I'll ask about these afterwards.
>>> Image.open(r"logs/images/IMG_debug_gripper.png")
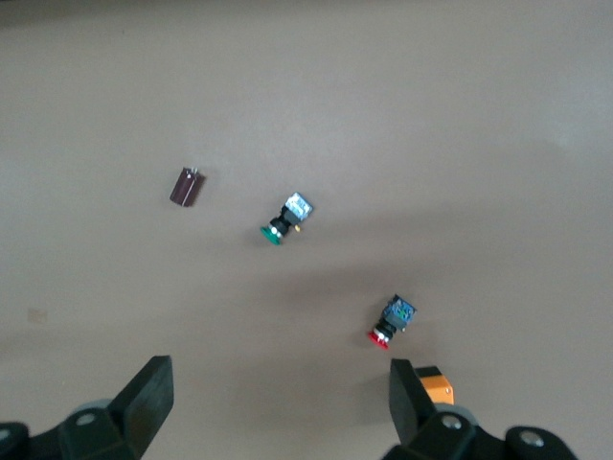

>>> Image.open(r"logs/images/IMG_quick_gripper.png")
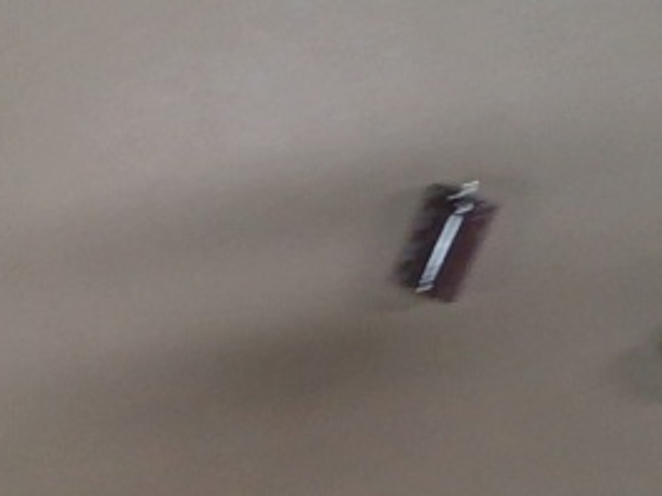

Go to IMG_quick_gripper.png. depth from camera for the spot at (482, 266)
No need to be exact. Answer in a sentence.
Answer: The camera's distance to the spot at (482, 266) comes out to 0.48 metres.
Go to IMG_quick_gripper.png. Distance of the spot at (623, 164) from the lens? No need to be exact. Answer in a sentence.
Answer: The spot at (623, 164) has a depth from the camera of 0.47 metres.
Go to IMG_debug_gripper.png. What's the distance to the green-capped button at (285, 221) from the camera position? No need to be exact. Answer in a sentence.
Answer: The depth at the green-capped button at (285, 221) is 0.53 metres.
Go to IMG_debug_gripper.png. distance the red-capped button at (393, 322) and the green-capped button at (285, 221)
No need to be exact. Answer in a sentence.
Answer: The distance separating the red-capped button at (393, 322) and the green-capped button at (285, 221) is roughly 0.22 metres.
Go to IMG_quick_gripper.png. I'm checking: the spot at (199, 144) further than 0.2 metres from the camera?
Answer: Yes.
